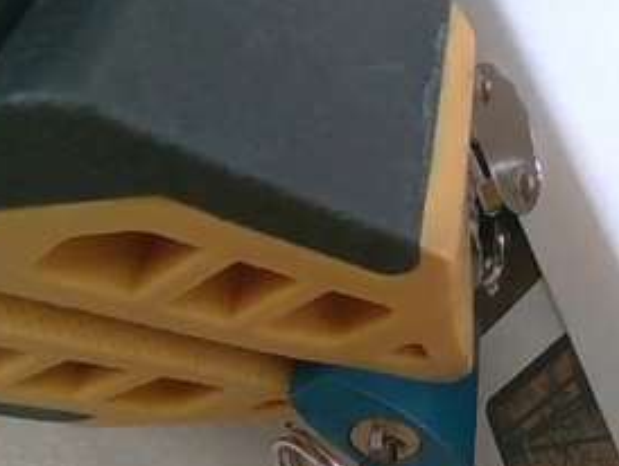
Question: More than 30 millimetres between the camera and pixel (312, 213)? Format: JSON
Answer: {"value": true}

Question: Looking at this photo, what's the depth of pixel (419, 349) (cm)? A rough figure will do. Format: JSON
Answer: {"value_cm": 9}

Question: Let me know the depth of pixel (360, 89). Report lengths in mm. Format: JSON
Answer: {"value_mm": 72}

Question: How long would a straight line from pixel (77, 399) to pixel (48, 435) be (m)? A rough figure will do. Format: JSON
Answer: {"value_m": 0.07}

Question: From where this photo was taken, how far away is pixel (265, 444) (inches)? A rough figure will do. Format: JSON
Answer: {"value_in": 6}

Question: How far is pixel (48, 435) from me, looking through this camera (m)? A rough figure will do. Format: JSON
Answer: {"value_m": 0.15}

